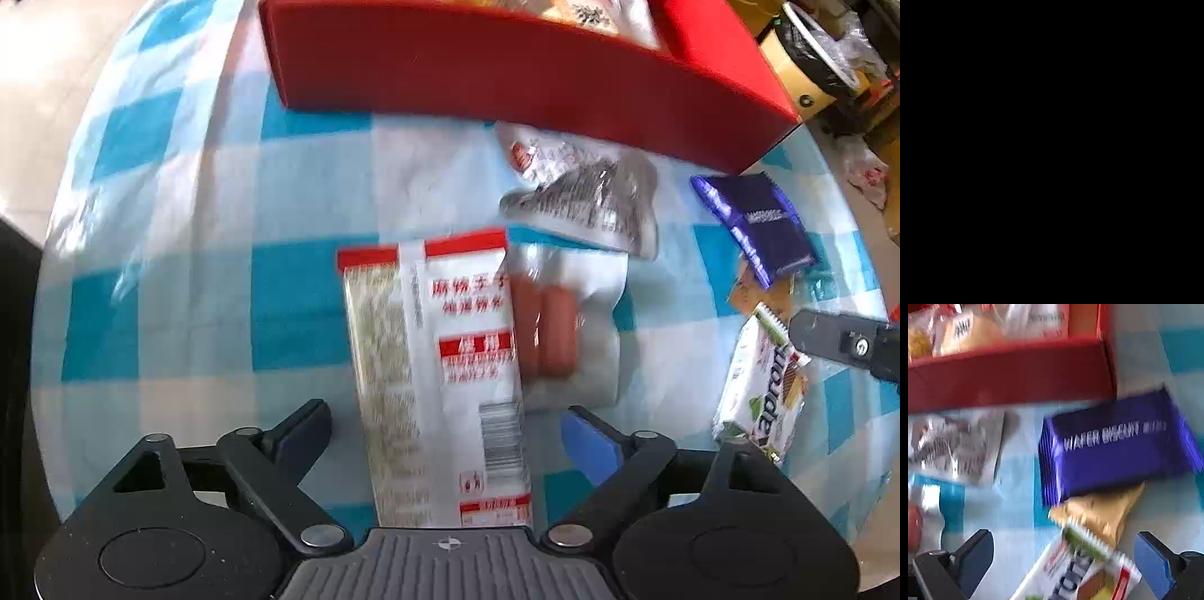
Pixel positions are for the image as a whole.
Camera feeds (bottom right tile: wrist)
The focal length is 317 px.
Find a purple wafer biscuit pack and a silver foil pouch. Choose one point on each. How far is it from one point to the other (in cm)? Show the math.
Purple wafer biscuit pack: at (1116, 440), depth ≈ 20.3 cm
Silver foil pouch: at (960, 446), depth ≈ 24.2 cm
Offset across the image ≈ 11.6 cm
Depth offset = 24.2 − 20.3 = 3.9 cm
Total distance = √(offset across the image² + depth offset²) = √(11.6² + 3.9²) = 12.2 cm
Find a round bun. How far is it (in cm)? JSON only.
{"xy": [971, 331], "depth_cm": 24.0}
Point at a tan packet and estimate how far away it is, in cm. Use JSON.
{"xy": [1103, 512], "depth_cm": 19.5}
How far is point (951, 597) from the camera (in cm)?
6.8
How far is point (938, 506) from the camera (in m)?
0.225
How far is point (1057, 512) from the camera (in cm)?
20.8
